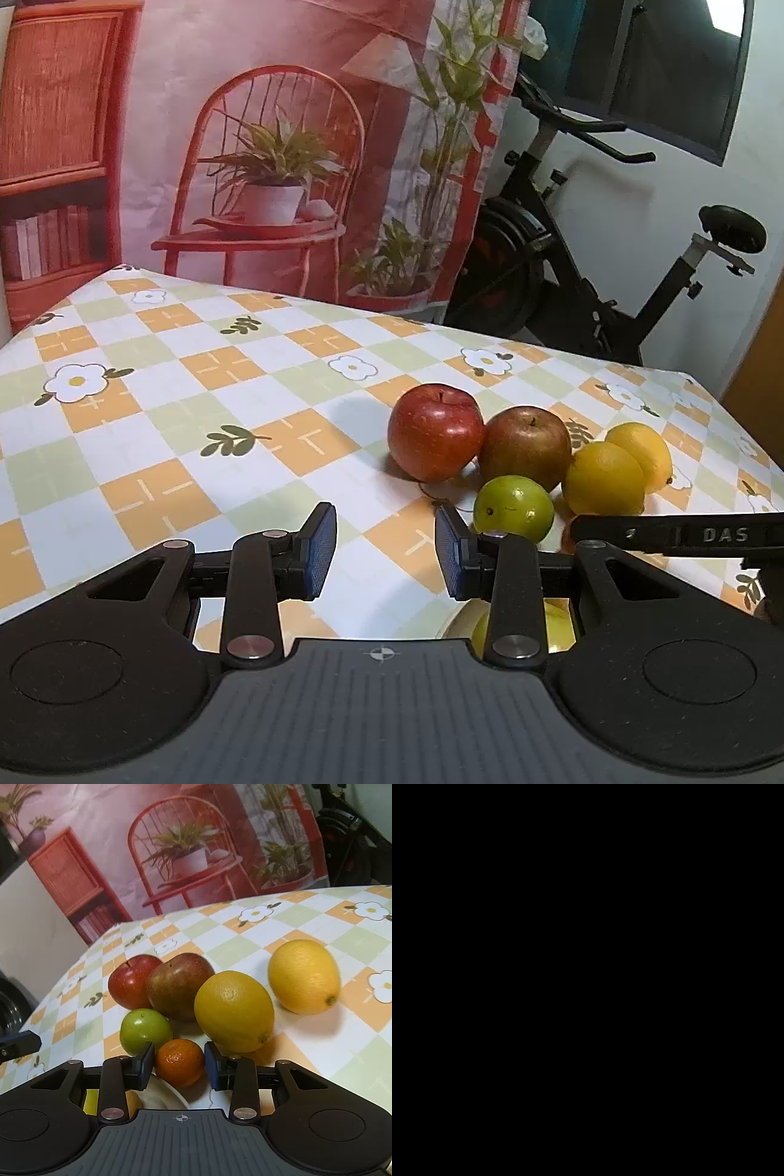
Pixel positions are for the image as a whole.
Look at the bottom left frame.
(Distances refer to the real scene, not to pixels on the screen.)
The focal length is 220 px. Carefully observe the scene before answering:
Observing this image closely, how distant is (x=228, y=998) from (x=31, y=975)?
1.352m

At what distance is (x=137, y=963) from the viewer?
0.775 ft

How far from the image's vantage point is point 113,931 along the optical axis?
0.611 meters

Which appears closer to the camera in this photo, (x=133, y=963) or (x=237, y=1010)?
(x=237, y=1010)

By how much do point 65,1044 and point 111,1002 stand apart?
0.096 metres

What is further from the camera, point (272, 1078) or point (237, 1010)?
point (237, 1010)

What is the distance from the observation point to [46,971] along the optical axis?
1103 mm

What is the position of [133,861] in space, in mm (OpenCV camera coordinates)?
(-224, -448, 737)

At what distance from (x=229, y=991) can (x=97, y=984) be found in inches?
11.98

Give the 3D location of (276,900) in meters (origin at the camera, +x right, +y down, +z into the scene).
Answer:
(0.137, -0.134, 0.346)

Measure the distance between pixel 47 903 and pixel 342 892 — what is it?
121.4 cm

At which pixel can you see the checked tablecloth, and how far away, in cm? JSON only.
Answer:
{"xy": [355, 1055], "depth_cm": 12.4}

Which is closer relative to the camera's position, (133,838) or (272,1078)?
(272,1078)

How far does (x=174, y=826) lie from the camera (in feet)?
2.332

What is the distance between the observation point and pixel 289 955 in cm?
15.1

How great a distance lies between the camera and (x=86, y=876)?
70.1 cm

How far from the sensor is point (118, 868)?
733 mm

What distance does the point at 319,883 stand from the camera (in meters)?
1.000
